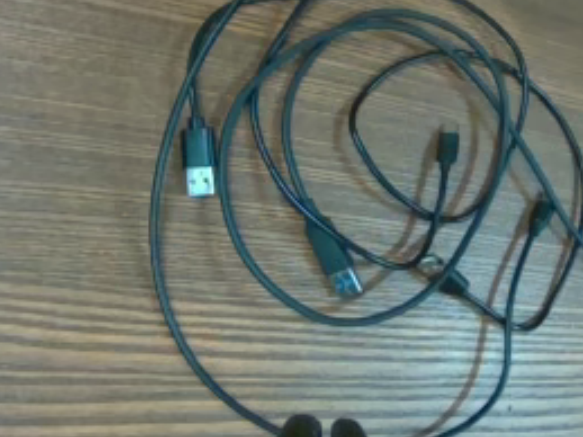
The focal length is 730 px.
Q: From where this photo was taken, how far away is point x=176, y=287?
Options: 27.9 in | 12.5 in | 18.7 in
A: 12.5 in
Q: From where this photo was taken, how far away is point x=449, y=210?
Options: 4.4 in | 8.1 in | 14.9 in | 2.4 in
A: 14.9 in
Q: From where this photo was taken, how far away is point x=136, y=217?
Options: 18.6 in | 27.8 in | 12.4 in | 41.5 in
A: 12.4 in
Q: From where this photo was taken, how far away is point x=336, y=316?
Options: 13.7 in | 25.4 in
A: 13.7 in
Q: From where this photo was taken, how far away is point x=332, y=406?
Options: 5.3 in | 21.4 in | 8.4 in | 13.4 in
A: 13.4 in
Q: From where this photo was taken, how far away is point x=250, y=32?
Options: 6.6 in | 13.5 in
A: 13.5 in
